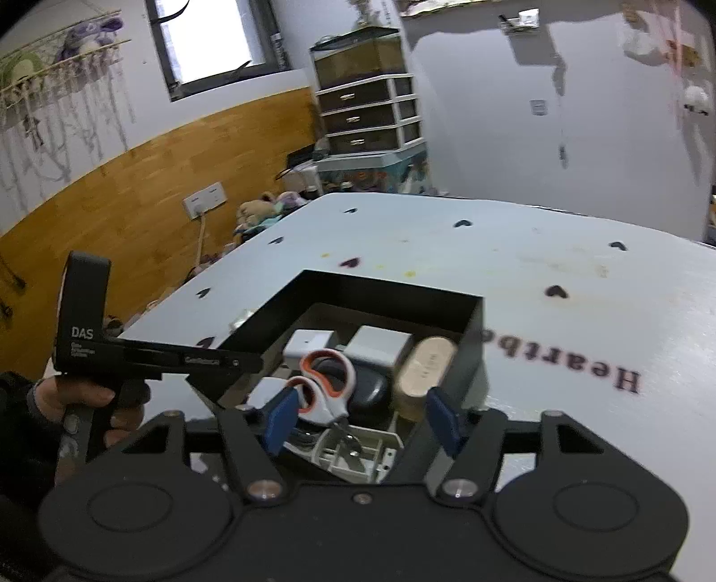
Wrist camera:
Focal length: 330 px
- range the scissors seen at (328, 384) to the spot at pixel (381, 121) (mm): 1077
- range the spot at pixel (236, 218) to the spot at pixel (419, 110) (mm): 847
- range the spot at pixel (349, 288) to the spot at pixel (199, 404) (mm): 209
